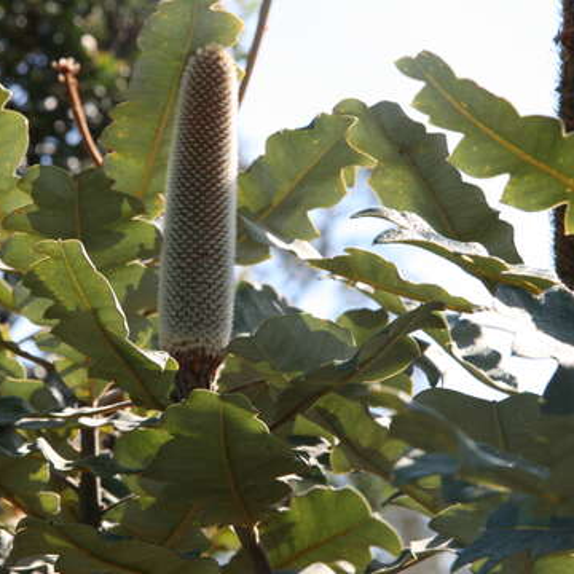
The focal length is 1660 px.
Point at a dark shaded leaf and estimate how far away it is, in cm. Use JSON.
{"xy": [458, 252], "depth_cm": 73.9}
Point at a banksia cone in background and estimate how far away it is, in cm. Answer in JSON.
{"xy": [201, 222], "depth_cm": 82.9}
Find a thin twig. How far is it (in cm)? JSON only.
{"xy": [75, 104], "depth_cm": 98.9}
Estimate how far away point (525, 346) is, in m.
0.641
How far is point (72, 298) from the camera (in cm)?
77.7
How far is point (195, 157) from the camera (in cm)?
84.1
